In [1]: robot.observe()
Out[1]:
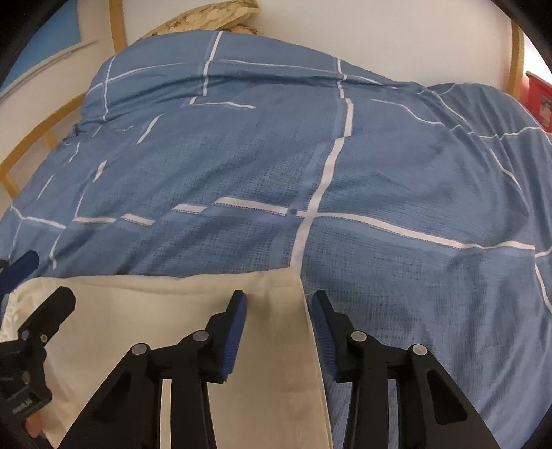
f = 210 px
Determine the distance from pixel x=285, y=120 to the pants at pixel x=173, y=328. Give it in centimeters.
22.6 cm.
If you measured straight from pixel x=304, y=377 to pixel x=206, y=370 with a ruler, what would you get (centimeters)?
6.3 cm.
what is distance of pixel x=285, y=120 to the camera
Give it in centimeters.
21.3 cm.
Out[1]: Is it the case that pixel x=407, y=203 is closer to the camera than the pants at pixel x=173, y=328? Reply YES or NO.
NO.
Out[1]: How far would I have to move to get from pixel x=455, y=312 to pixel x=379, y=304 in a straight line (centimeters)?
7.0 cm.
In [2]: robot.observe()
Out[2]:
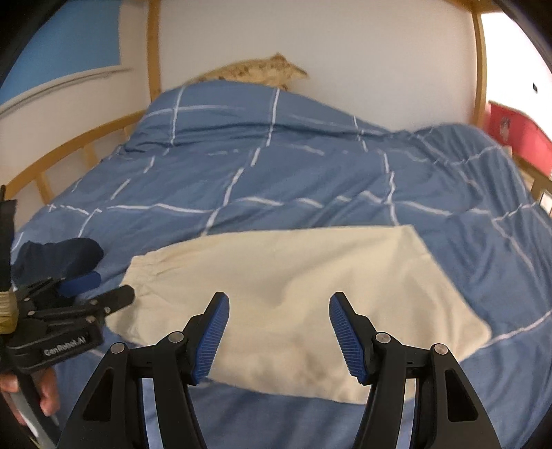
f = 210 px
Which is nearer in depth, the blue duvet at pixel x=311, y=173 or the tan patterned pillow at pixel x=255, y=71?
The blue duvet.
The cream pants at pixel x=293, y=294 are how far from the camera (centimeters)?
22.0 cm.
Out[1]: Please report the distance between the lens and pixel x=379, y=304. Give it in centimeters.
12.6 cm.
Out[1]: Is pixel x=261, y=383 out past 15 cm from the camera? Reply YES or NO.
NO.
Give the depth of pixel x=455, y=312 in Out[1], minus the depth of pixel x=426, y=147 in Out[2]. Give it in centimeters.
-51.3 cm.
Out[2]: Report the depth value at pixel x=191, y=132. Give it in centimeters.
60.8 cm.
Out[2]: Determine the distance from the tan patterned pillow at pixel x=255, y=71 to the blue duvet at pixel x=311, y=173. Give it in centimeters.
53.7 cm.
